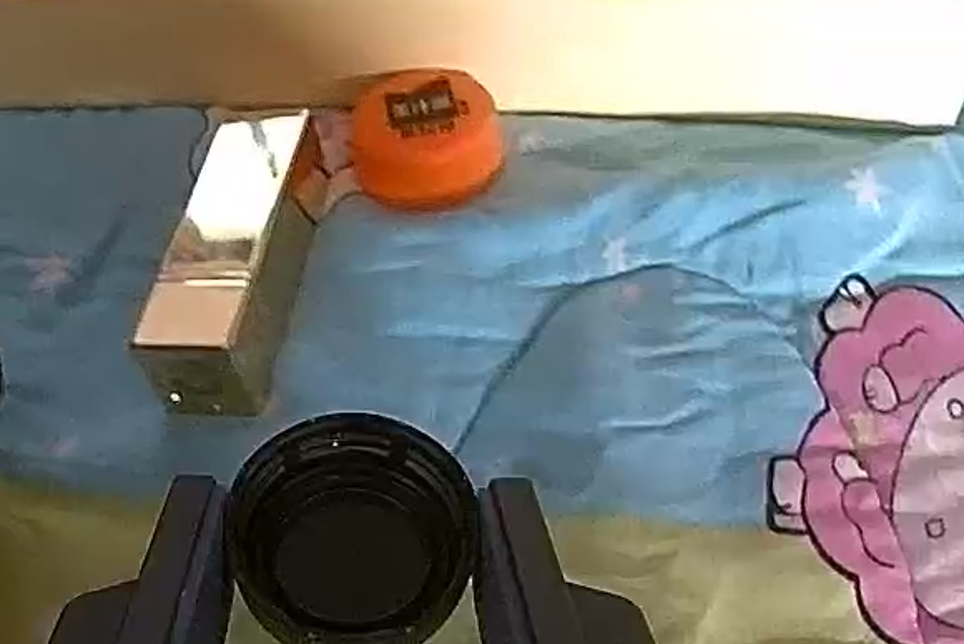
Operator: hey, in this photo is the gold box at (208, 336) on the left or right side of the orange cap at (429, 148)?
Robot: left
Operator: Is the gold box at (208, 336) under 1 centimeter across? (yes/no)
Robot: No.
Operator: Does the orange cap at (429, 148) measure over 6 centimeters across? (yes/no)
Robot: No.
